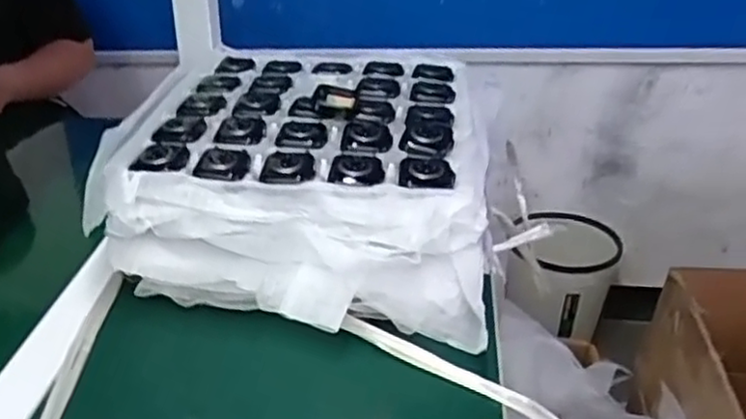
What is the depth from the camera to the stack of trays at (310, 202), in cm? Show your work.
Opposite edges: (82, 210), (488, 210)
Real size across the view ≈ 33.4 cm
Apparent size = 488 - 82 = 406 px
Focal length ≈ 710 px
Distance from the camera = focal length * real size / apparent size = 710 * 33.4 / 406 = 58.4 cm
